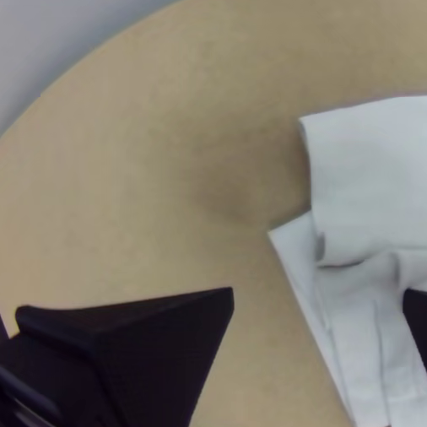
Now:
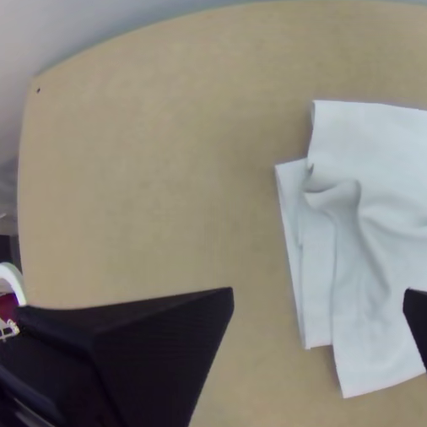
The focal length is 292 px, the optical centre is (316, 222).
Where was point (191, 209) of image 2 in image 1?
hidden
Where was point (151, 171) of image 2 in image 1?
[116, 270]
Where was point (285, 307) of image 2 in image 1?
[328, 396]
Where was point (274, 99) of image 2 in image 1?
[245, 127]
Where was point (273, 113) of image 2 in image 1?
[248, 148]
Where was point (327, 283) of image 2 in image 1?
[373, 359]
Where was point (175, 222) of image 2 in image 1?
hidden
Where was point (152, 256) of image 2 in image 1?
hidden
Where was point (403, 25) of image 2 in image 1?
out of view
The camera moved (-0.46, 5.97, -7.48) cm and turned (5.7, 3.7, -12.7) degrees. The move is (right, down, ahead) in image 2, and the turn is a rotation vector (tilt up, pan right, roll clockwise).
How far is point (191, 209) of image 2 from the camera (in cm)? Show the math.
Same point in image 1: hidden, so can't triangulate
Depth by eye ≈ 22.5 cm
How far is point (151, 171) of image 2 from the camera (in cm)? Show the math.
Same point in image 1: (116, 270)
Lens distortion: too large to triangulate
Depth by eye ≈ 22.2 cm
